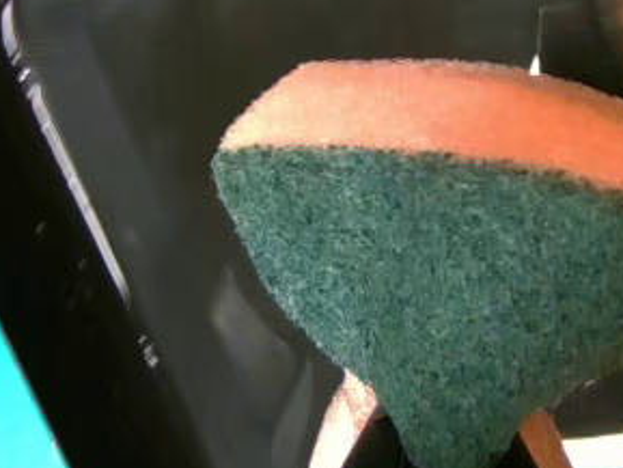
In the depth comparison of the point at (587, 218) and the point at (173, 382), the closer one is the point at (587, 218).
In the depth comparison of the point at (442, 154) and the point at (91, 18), the closer one is the point at (442, 154).
In the depth comparison of the point at (425, 359) and the point at (139, 223), the closer one is the point at (425, 359).
Measured point to point, the point at (139, 223) and the point at (587, 218) are 0.187 m apart.
